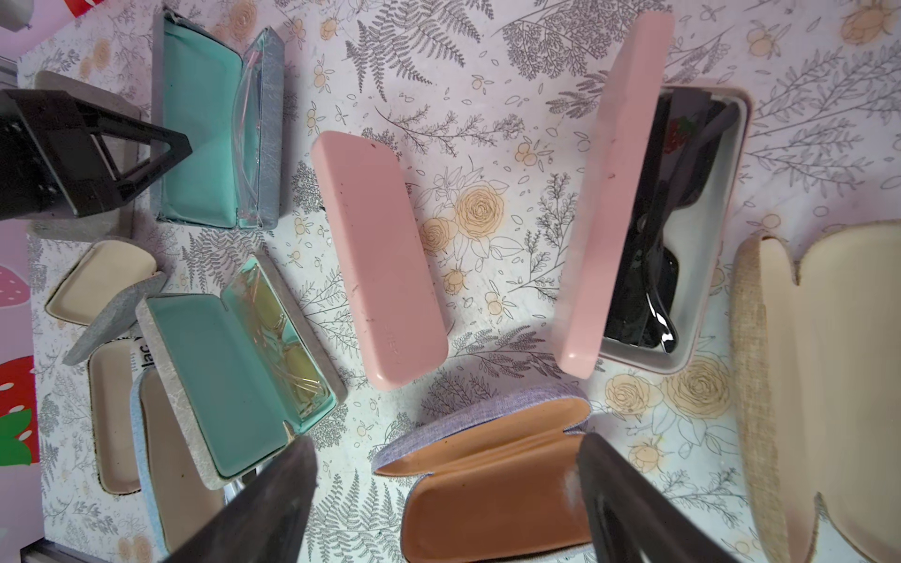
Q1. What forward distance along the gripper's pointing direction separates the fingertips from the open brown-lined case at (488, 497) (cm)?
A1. 8

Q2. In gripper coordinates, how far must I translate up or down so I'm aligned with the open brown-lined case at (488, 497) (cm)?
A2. down 14

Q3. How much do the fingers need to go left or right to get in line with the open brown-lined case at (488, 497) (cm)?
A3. right 3

